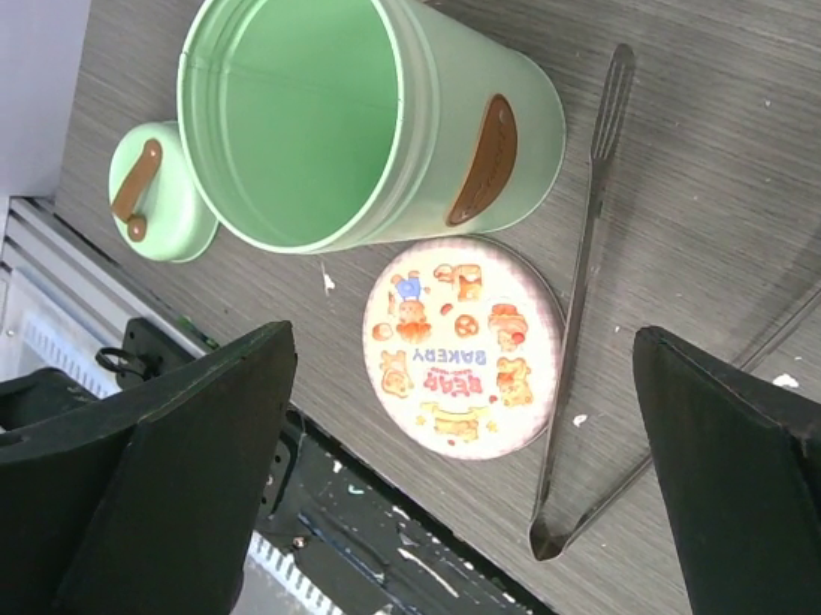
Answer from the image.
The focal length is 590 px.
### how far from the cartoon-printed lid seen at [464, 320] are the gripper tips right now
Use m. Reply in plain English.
About 0.191 m from the cartoon-printed lid seen at [464, 320].

